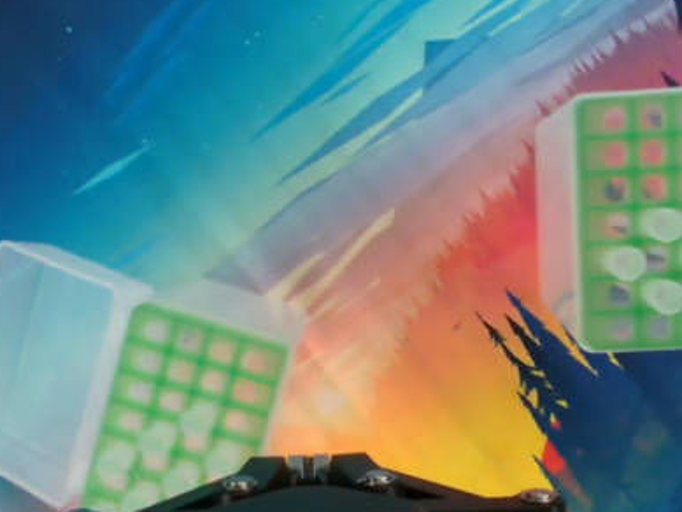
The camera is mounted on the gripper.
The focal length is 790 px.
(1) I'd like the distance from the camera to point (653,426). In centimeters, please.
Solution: Approx. 53.5 centimeters
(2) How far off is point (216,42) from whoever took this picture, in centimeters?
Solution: Approx. 52.7 centimeters
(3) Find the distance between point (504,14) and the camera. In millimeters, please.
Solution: Approx. 513 millimeters
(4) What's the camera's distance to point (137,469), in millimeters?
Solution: Approx. 416 millimeters
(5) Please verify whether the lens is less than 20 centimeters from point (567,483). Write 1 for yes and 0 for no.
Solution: 0
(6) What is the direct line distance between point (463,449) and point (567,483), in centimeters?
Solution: Approx. 7.2 centimeters
